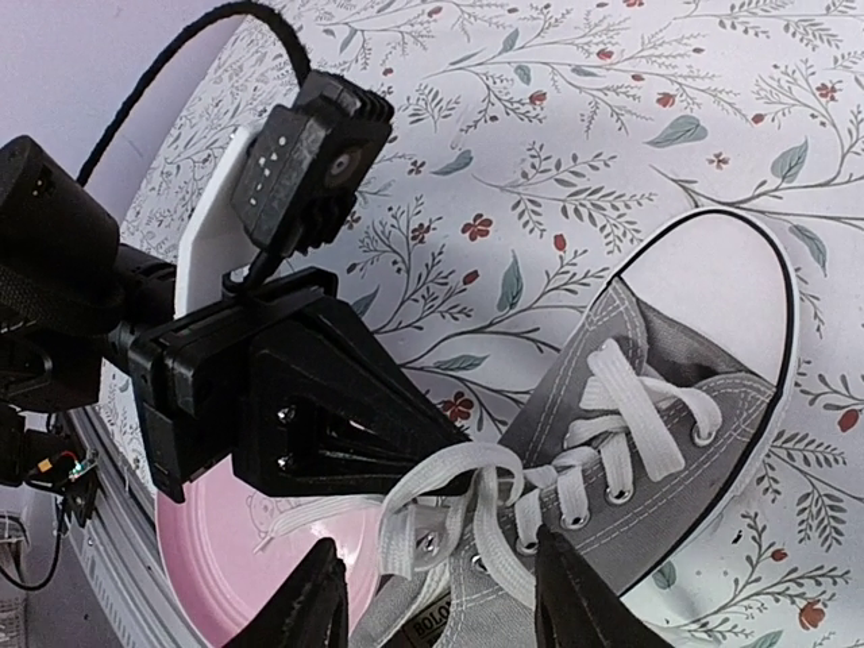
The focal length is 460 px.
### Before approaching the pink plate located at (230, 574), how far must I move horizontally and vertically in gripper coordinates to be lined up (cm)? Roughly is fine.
Left 13 cm; down 17 cm.

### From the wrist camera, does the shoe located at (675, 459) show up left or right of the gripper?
Right.

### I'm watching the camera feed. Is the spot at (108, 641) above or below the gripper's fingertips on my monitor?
Below.

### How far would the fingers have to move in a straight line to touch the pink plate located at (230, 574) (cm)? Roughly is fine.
Approximately 23 cm.

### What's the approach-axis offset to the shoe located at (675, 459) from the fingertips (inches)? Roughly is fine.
Approximately 1 in.

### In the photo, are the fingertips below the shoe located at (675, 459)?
Yes.

